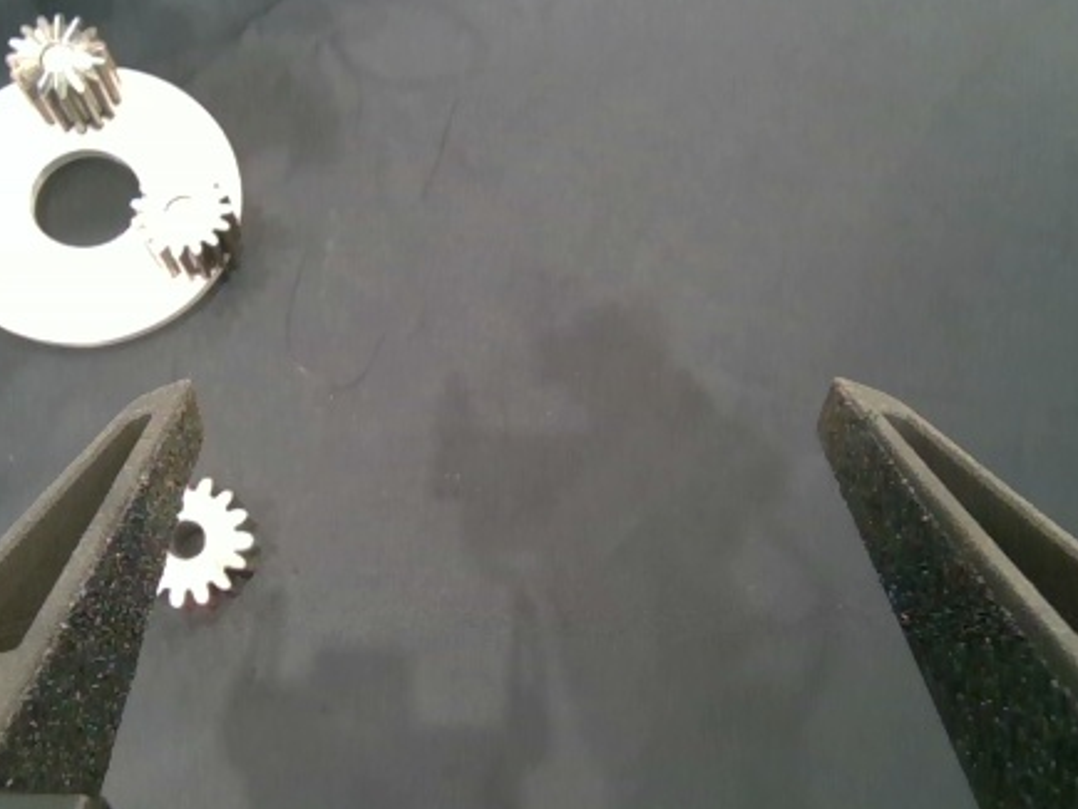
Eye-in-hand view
Width-wise, the smaller gear located at (190, 227) comes in at 0.040 m.
The distance of the smaller gear located at (190, 227) from the white disc plate located at (68, 294) is about 0.065 m.
